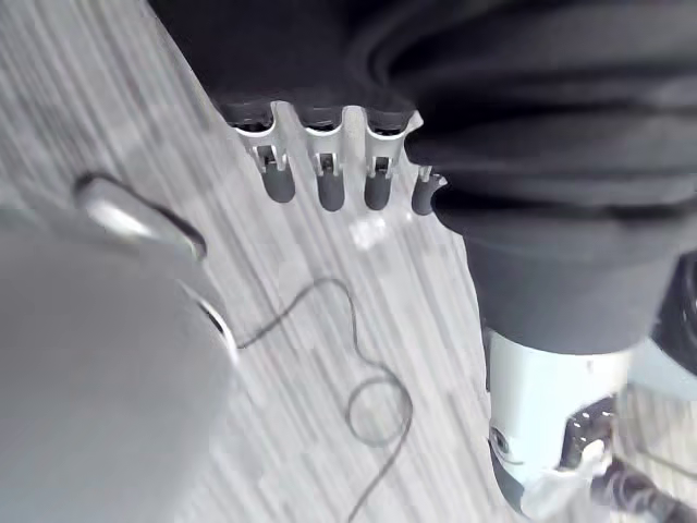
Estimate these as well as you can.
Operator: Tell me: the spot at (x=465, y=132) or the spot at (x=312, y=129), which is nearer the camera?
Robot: spot at (x=465, y=132)
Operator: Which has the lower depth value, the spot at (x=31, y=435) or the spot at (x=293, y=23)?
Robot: spot at (x=293, y=23)
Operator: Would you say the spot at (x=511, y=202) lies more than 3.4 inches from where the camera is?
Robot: No
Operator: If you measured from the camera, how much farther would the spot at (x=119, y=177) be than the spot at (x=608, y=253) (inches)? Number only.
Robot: 18.0
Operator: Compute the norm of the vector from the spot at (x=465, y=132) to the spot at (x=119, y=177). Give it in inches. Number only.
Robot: 24.3
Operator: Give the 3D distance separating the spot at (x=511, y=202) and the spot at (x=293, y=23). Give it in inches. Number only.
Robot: 2.2
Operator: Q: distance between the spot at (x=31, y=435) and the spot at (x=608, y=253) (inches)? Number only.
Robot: 7.8
